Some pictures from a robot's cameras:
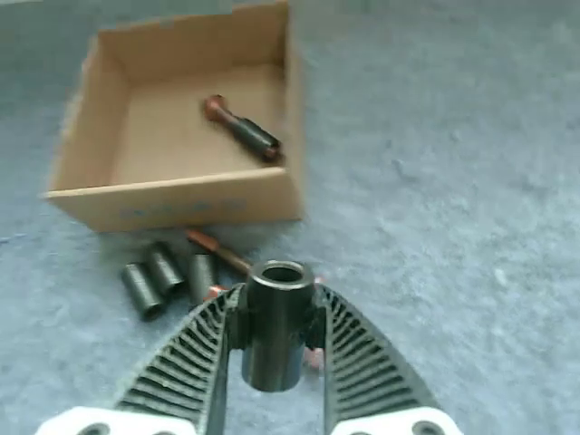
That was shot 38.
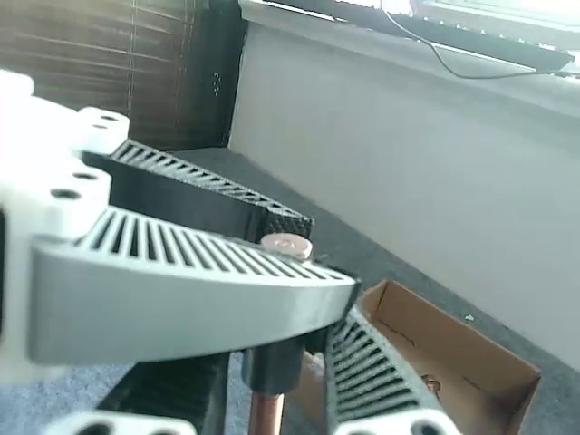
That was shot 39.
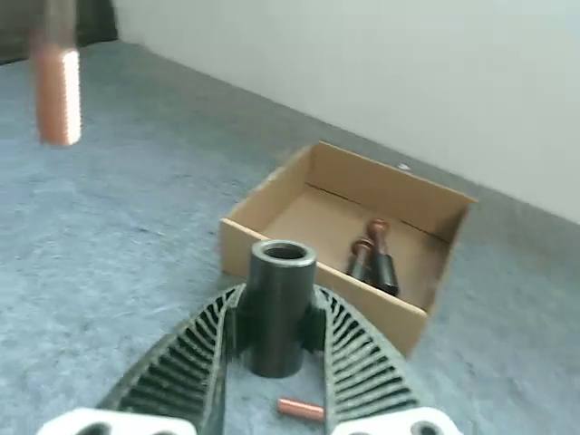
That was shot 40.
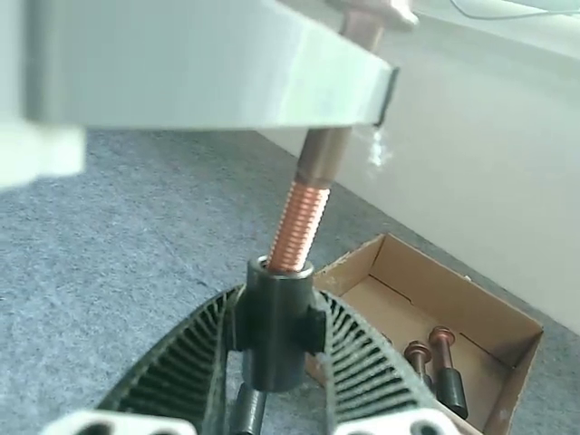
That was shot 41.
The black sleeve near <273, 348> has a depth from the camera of 10.8 cm.
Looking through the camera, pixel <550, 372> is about 36.0 cm away.
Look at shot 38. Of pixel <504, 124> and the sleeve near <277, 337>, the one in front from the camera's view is the sleeve near <277, 337>.
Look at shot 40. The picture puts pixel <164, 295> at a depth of 29.7 cm.
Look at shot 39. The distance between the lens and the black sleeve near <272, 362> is 11.0 cm.
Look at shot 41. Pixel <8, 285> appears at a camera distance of 29.4 cm.
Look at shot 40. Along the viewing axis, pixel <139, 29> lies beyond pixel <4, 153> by 26.0 cm.
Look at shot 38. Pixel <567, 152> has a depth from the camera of 25.3 cm.
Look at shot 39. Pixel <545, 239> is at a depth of 43.4 cm.
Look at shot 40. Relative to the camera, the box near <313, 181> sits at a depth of 41.6 cm.
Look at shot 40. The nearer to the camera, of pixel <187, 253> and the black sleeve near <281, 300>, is the black sleeve near <281, 300>.
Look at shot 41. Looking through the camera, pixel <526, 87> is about 41.4 cm away.
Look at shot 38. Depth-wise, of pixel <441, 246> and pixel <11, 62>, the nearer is pixel <441, 246>.
